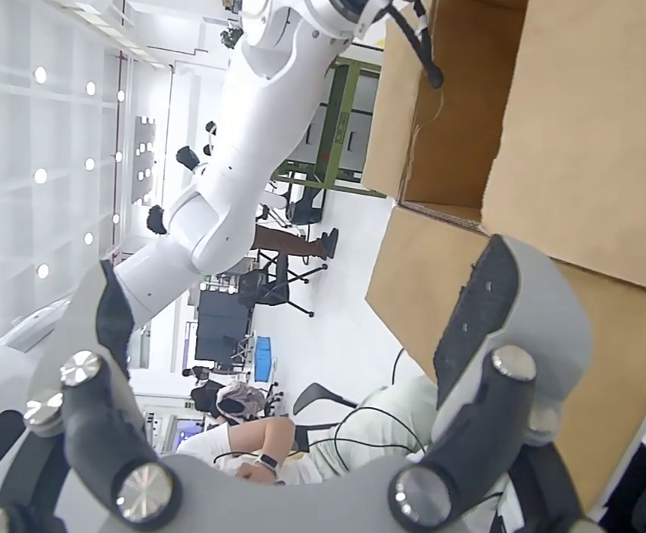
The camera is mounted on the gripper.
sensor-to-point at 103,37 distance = 5.3 meters
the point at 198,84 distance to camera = 5.6 meters
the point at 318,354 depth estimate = 3.1 meters
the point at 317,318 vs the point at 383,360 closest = the point at 383,360
